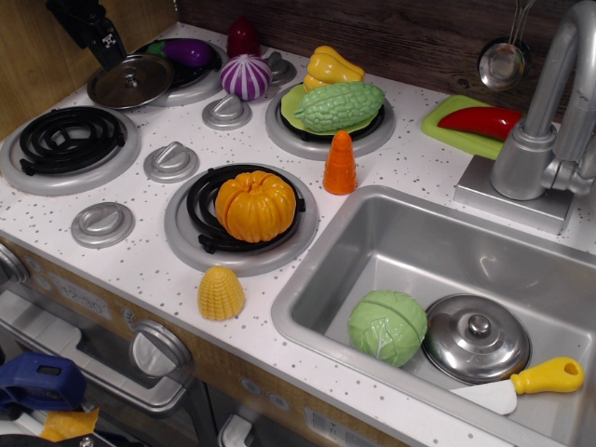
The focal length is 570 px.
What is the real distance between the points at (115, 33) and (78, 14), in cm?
3.5
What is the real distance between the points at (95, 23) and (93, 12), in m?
0.014
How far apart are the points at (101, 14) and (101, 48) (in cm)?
3.5
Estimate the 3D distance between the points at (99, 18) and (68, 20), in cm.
8.2
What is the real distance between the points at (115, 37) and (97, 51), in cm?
2.5
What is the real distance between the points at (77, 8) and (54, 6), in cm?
5.3
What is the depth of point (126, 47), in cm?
54.6
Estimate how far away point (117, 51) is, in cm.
54.9
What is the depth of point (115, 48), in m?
0.546
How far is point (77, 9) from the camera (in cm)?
50.9
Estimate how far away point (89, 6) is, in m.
0.508
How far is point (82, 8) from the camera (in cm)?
50.8
